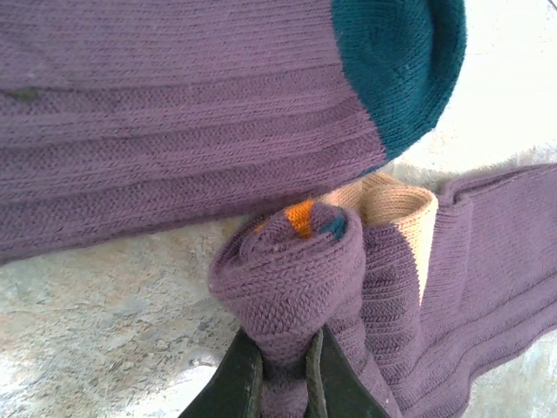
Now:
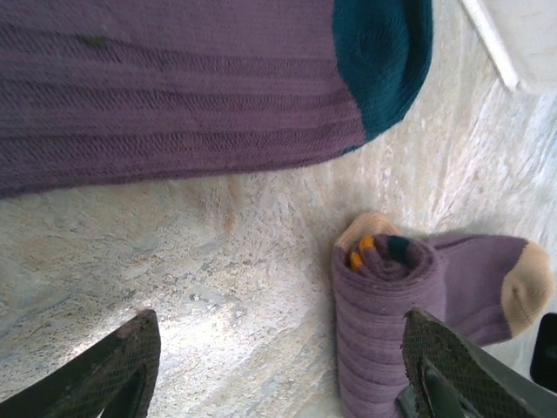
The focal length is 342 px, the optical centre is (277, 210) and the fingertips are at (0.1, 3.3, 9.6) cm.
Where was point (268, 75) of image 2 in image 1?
[251, 96]
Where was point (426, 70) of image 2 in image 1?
[459, 57]
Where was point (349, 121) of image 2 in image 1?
[361, 138]
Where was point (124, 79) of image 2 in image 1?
[63, 132]
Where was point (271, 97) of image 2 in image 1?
[258, 121]
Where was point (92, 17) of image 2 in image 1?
[17, 66]
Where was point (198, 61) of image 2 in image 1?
[159, 94]
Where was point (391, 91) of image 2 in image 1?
[414, 92]
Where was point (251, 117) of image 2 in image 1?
[232, 151]
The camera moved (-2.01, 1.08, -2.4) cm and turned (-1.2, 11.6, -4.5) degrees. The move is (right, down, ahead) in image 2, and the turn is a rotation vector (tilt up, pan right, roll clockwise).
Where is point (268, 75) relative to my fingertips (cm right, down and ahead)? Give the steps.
In image 1: (251, 96)
Lens distortion: small
With the camera's turn undone = (251, 96) rotated by (1.2, -11.6, 4.5) degrees = (189, 79)
Disparity in x = 189 - 268 = -79 px
Pixels from centre = 189 - 277 = -88 px
Depth = (focal length * move right - pixels from centre * move ahead) / disparity = (342 * (-2.01) - (-88) * (-2.4)) / (-79) = (-687.42 - 211.2) / (-79) = -898.62 / (-79) = 11.4 cm
Right of the camera = (x - centre x) * depth / focal length = (268 - 277) * 11.4 / 342 = -0.3 cm
Down from the camera = (y - centre y) * depth / focal length = (75 - 210) * 11.4 / 342 = -4.5 cm
From the fingertips = (right, down, depth) - fingertips = (-0.3, -4.5, 11.4) - (0.1, 3.3, 9.6) = (-0.4, -7.8, 1.8) cm
Would closing now pinch that exact spot? no
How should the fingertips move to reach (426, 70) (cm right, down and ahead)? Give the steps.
In image 1: (459, 57)
Lens distortion: small
With the camera's turn undone = (459, 57) rotated by (1.2, -11.6, 4.5) degrees = (389, 73)
Disparity in x = 389 - 426 = -37 px
Pixels from centre = 389 - 277 = 112 px
Depth = (focal length * move right - pixels from centre * move ahead) / disparity = (342 * (-2.01) - 112 * (-2.4)) / (-37) = (-687.42 - (-268.8)) / (-37) = -418.62 / (-37) = 11.3 cm
Right of the camera = (x - centre x) * depth / focal length = (426 - 277) * 11.3 / 342 = 4.9 cm
Down from the camera = (y - centre y) * depth / focal length = (70 - 210) * 11.3 / 342 = -4.6 cm
From the fingertips = (right, down, depth) - fingertips = (4.9, -4.6, 11.3) - (0.1, 3.3, 9.6) = (4.8, -7.9, 1.7) cm
Would closing now pinch that exact spot? no
